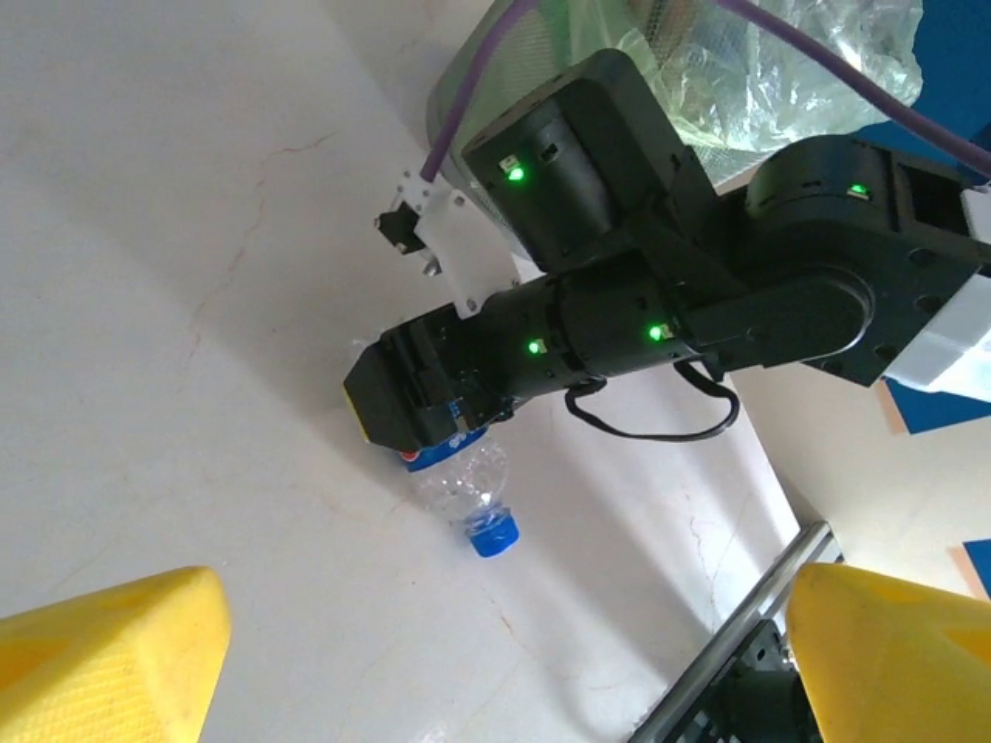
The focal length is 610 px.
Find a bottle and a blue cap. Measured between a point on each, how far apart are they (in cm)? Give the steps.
Bottle: pixel (459, 475), depth ≈ 38.5 cm
Blue cap: pixel (500, 533), depth ≈ 38.5 cm
Gap across the image ≈ 4.5 cm
Depth gap = 38.5 − 38.5 = 0.0 cm
Total distance = √(gap across the image² + depth gap²) = √(4.5² + 0.0²) = 4.5 cm
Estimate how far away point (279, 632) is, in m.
0.308
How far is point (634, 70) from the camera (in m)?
0.220
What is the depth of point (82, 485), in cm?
27.7
